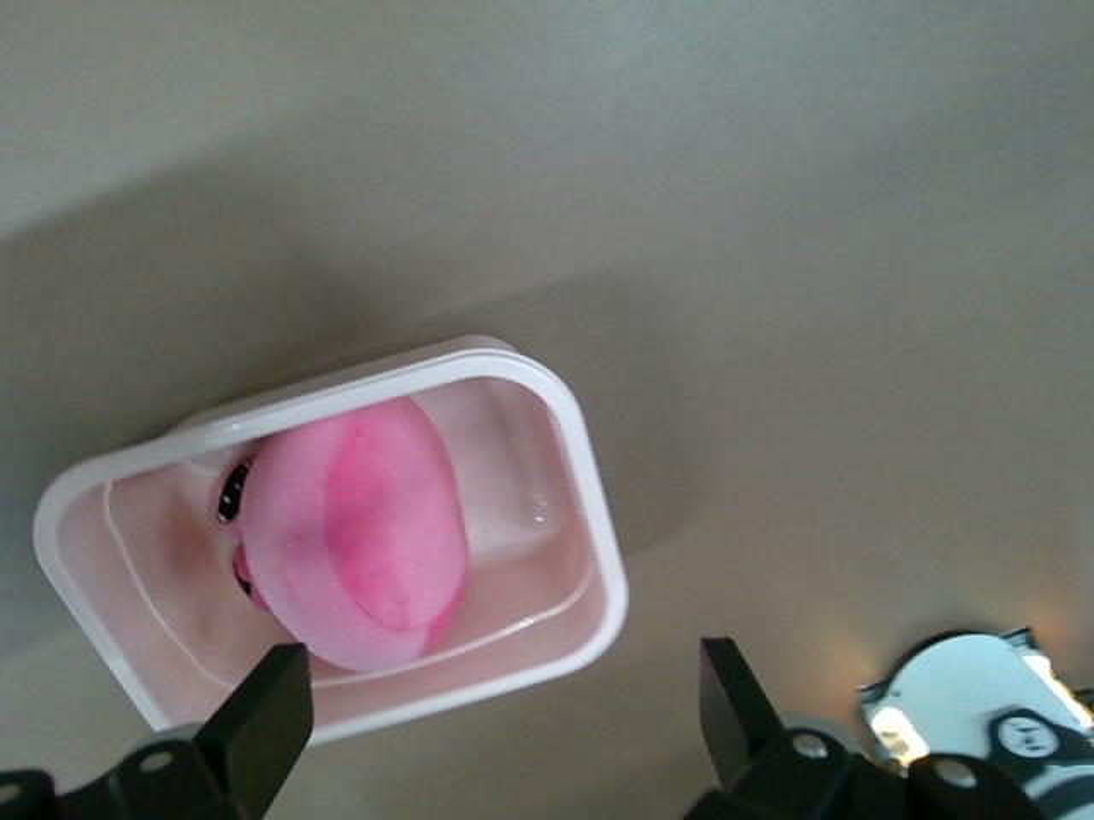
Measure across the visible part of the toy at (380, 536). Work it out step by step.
Actual size ~ 14.0 cm
Edge pixels: (246, 575), (461, 513)
Apparent size = sqrt((461 - 246)**2 + (575 - 513)**2) = 224 px
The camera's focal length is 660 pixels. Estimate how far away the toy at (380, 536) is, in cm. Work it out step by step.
Distance from the camera = focal length * actual size / apparent size = 660 * 14.0 / 224 = 41.2 cm
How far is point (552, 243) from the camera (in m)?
0.487
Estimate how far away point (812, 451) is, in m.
0.574
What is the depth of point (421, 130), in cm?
45.2
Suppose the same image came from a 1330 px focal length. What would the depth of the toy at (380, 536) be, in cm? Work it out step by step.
Distance from the camera = focal length * actual size / apparent size = 1330 * 14.0 / 224 = 83.1 cm
